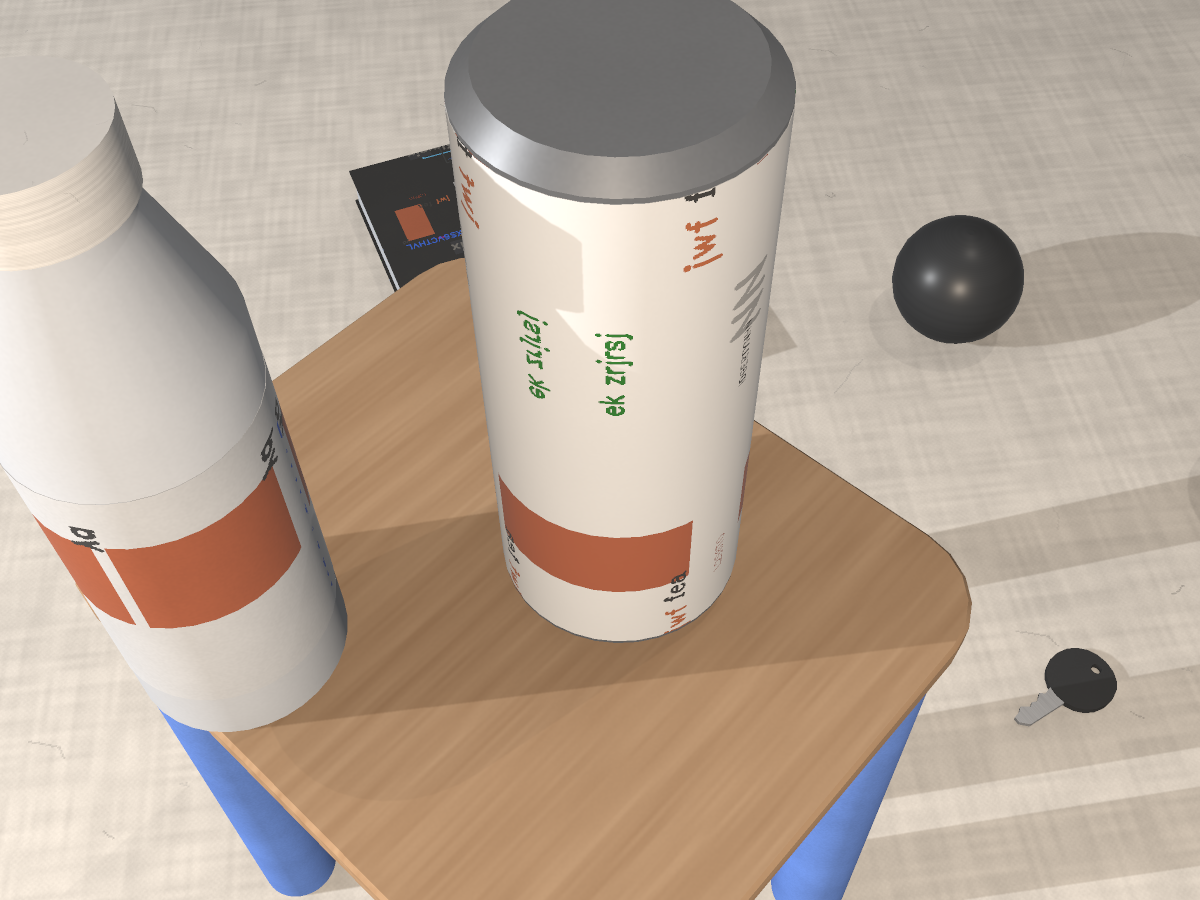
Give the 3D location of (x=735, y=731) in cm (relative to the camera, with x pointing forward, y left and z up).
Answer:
(27.1, -2.8, -5.9)

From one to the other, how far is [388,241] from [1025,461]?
31.2 centimetres

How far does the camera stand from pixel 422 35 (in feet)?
2.483

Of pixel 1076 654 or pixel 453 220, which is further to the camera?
pixel 453 220

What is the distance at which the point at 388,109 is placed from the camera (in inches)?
28.18

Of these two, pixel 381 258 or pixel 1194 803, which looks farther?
pixel 381 258

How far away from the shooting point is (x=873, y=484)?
0.557 metres

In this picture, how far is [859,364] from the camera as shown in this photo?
598 millimetres

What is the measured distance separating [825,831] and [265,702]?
188mm

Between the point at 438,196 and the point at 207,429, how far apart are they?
1.491 feet

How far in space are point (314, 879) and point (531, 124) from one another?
0.340 m

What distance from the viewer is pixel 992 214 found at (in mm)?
658

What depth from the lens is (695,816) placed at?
0.852 ft

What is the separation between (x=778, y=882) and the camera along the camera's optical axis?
1.438 ft

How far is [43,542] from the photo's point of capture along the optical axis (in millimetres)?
544

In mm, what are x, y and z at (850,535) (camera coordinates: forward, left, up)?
(300, -58, -20)

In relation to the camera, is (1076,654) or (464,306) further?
(1076,654)

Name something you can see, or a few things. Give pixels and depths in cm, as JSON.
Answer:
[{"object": "can", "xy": [620, 291], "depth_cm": 19.3}, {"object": "key", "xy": [1072, 686], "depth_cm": 49.5}]
